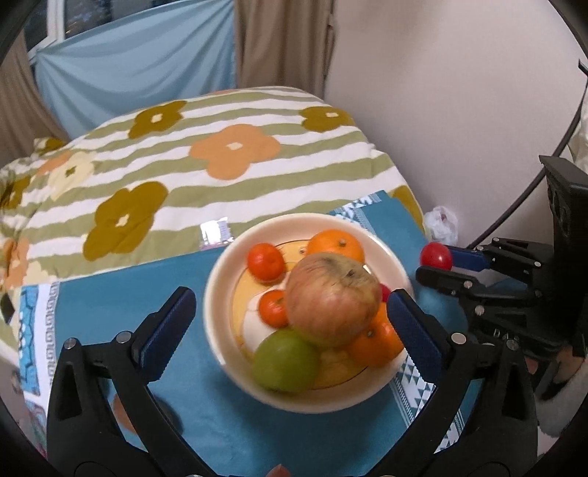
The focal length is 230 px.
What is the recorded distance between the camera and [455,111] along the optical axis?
517mm

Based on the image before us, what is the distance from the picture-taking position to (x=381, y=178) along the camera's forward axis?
0.61 m

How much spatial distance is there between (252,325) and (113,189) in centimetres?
65.5

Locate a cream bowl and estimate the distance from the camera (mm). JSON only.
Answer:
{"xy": [221, 286], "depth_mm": 200}

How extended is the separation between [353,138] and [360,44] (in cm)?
57.0

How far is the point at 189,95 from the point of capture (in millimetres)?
1112

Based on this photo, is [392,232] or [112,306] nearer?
[112,306]

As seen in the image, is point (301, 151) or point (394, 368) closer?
point (394, 368)

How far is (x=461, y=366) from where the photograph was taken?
4.6cm

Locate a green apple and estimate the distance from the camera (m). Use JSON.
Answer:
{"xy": [286, 360], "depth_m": 0.138}

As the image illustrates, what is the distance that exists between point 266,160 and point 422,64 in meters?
0.67

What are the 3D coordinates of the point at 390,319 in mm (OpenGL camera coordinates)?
(50, -49, -101)

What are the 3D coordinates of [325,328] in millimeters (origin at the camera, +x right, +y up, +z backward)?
(20, -63, -126)

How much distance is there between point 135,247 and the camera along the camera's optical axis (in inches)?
16.66

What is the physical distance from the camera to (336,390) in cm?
15.5

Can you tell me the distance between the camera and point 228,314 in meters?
0.20

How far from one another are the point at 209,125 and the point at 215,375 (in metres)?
0.80

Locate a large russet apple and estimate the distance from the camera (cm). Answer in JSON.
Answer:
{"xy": [333, 299], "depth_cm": 12.6}

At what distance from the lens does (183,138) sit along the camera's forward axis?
2.250 feet

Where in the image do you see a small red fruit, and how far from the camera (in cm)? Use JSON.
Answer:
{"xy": [436, 256], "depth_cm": 15.5}

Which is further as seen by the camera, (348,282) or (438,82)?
(438,82)
